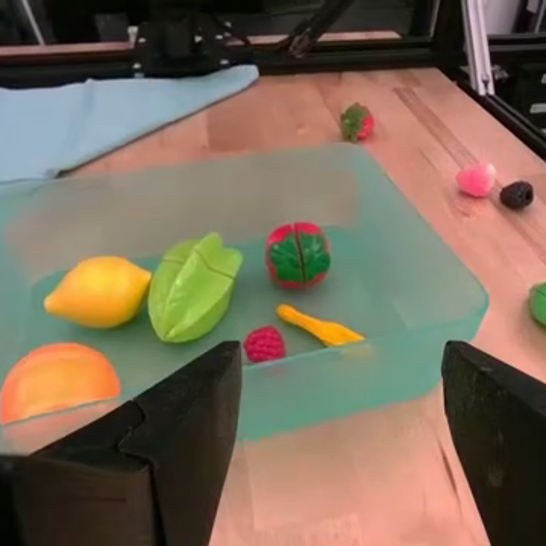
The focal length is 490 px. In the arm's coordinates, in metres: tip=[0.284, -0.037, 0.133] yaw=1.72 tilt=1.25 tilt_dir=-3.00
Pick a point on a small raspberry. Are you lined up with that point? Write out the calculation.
Small raspberry: pixel (263, 345)
Where the gripper would land if lowered vertically: below the picture
Offset right in the picture ≈ -0.029 m
Offset up in the picture ≈ 0.116 m
Picture right, in the arm's axes = (cos(yaw), sin(yaw)) = (cos(1.72), sin(1.72)) = (-0.149, 0.989)
Picture up, in the arm's axes = (-sin(yaw), cos(yaw)) = (-0.989, -0.149)
Move = offset right * picture right + offset up * picture up = -0.029 * (-0.149, 0.989) + 0.116 * (-0.989, -0.149) = (-0.110, -0.046) m
New position = tip + move = (0.284, -0.037) + (-0.110, -0.046) = (0.174, -0.083) m
Length of the move = sqrt((-0.110)^2 + (-0.046)^2) = 0.119 m
Lined up (within 0.02 m)? 0.119 >= 0.02, so no
